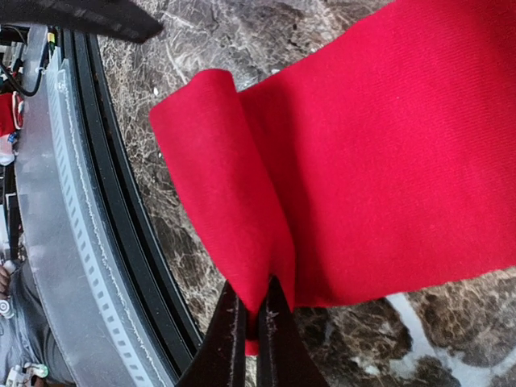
Operator: Is the red sock at (353, 177) positioned to the left or right of the gripper in this frame?
A) left B) right
Robot: B)
Operator: If the hand keeps moving straight where it points, how far until the fingertips are level with the red sock at (353, 177)?
Robot: 1.1 cm
